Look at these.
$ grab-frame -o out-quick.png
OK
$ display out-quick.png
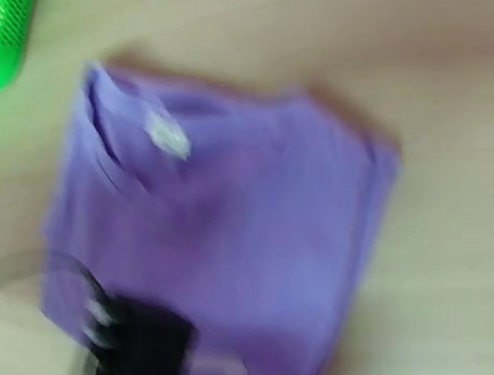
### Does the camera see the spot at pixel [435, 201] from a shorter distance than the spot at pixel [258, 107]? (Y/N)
Y

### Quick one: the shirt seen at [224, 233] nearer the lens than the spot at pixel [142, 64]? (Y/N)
Y

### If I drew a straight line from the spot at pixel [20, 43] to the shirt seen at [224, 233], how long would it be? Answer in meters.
roughly 0.335 meters

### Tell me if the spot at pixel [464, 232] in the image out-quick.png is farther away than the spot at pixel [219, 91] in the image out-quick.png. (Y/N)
N

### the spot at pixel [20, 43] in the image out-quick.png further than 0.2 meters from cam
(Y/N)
Y

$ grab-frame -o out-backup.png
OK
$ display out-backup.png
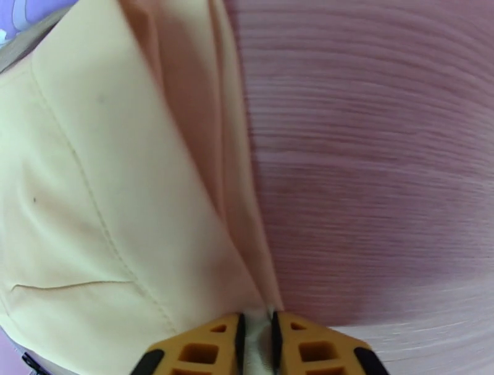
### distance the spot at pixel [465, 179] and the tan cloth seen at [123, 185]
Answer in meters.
About 0.113 meters, straight-line.

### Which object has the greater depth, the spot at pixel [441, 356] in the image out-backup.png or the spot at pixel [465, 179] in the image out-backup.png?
Looks like the spot at pixel [441, 356] in the image out-backup.png.

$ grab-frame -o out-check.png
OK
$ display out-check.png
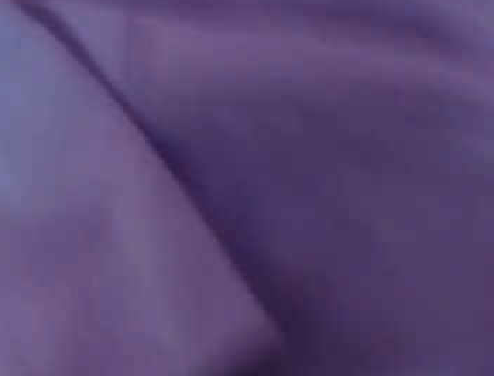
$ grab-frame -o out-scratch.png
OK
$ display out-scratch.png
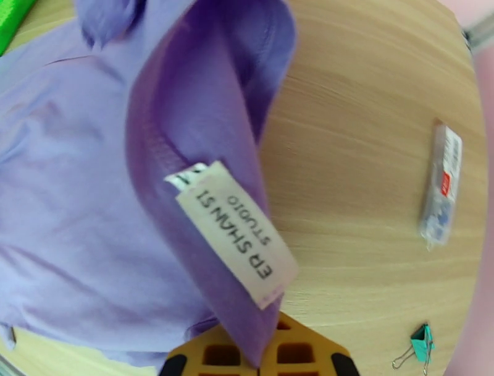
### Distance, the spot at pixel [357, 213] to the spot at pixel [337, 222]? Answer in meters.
roughly 0.021 meters

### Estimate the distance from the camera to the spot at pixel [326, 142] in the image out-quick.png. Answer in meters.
About 0.270 meters.

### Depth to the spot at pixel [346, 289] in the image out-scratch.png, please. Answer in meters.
The spot at pixel [346, 289] in the image out-scratch.png sits about 0.212 meters away.

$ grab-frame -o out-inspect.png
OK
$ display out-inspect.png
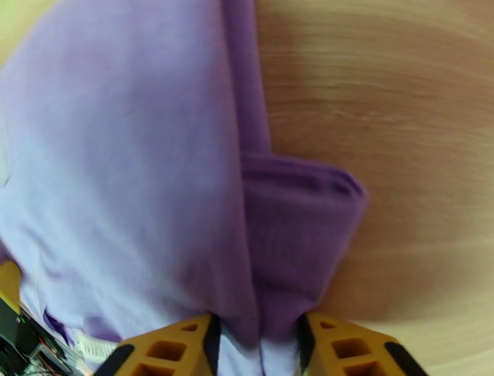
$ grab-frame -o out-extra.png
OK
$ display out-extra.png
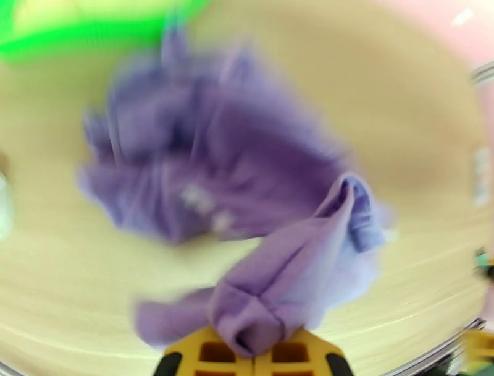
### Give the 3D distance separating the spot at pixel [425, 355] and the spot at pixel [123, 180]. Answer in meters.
Looks like 0.587 meters.

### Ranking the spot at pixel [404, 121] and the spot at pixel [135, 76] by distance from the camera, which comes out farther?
That's the spot at pixel [404, 121].

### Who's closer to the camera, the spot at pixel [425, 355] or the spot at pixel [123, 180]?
The spot at pixel [123, 180] sits closer.

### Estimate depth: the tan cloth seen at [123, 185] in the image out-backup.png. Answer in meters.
0.077 meters.

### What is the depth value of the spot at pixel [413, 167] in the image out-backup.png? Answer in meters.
I'd estimate 0.066 meters.

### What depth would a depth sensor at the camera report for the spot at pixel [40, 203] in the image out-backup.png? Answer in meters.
Its depth is about 0.082 meters.

